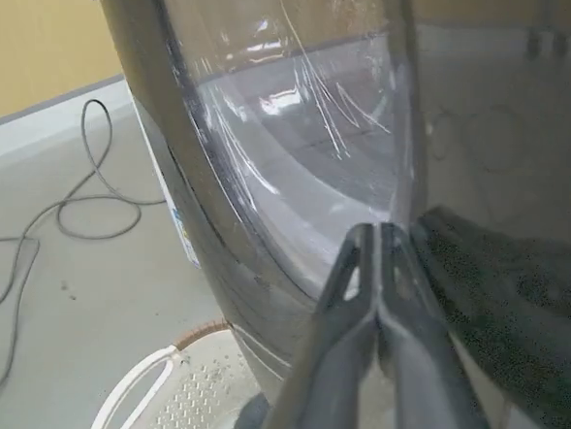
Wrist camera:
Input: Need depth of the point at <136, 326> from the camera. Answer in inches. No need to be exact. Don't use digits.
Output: twenty-eight inches
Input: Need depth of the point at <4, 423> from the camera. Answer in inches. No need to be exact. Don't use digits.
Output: twenty-five inches
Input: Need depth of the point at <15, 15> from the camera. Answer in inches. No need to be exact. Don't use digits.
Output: thirty-eight inches
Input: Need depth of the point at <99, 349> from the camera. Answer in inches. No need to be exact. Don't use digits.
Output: twenty-seven inches
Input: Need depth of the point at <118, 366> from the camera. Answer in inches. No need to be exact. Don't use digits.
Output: twenty-six inches
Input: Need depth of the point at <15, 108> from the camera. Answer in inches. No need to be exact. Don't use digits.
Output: forty-one inches
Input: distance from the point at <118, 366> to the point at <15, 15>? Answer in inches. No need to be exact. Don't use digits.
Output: twenty-eight inches
